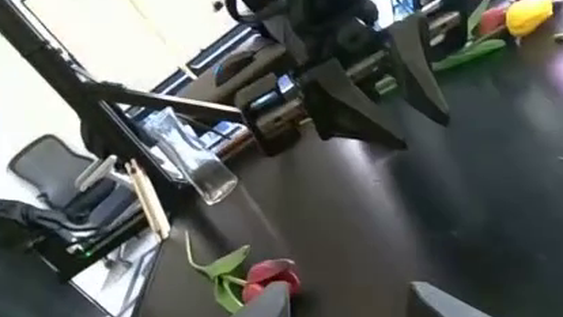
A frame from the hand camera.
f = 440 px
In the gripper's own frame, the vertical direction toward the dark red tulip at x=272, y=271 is down.
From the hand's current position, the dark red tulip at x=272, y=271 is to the left.
